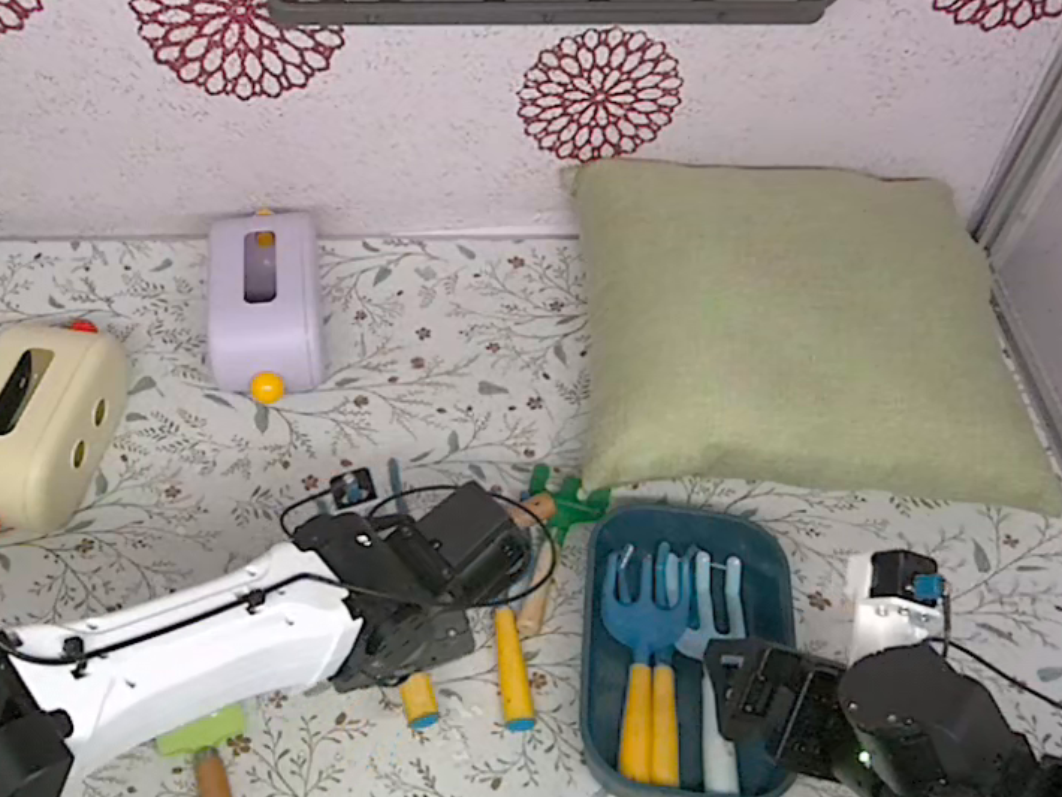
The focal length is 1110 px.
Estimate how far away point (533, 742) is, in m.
0.89
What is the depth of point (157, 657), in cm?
50.2
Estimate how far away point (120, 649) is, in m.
0.50
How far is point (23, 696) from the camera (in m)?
0.46
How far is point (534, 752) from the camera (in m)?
0.88
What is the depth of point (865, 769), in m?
0.63
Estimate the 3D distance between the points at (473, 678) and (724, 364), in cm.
34.5
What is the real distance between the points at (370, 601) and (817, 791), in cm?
48.7
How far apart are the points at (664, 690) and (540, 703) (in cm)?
10.0
